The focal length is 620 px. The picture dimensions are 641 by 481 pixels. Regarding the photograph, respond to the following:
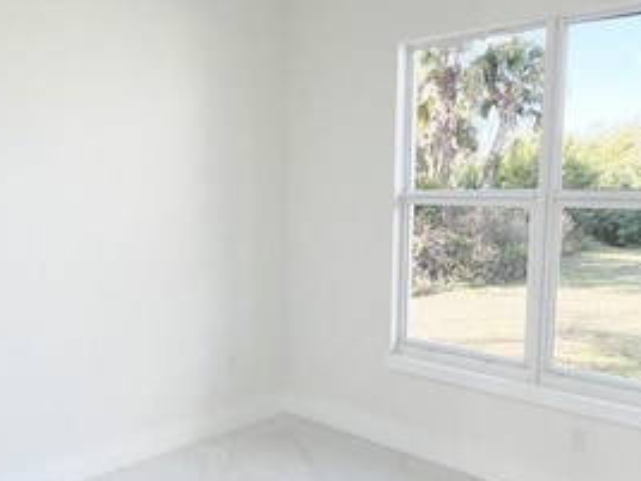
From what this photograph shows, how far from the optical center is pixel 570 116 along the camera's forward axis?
8.74ft

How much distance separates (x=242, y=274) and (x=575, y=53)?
82.6 inches

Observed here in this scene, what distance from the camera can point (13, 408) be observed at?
111 inches

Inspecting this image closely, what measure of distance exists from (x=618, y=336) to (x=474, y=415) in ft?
2.56

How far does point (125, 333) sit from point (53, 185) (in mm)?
776

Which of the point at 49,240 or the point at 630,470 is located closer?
the point at 630,470

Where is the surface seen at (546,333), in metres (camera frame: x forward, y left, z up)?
(2.76, -1.05, -0.43)

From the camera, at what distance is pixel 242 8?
3530 mm

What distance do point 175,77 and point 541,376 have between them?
91.2 inches

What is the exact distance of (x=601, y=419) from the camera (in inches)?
97.3

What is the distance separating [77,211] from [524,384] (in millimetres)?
2194

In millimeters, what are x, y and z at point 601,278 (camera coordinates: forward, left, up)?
(2603, -1240, -171)

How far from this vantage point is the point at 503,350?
2.97 metres

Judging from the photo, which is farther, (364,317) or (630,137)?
(364,317)

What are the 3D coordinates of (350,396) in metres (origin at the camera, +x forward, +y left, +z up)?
(3.50, -0.19, -0.89)

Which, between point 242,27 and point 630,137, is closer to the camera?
point 630,137

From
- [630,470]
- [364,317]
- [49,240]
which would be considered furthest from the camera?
[364,317]

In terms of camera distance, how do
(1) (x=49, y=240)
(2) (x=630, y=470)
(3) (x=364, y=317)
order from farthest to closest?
(3) (x=364, y=317)
(1) (x=49, y=240)
(2) (x=630, y=470)

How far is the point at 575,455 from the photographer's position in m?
2.55

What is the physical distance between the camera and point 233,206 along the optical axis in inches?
141

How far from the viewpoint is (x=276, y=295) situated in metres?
3.81

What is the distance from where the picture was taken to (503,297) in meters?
2.95

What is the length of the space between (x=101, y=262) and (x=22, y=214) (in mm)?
405
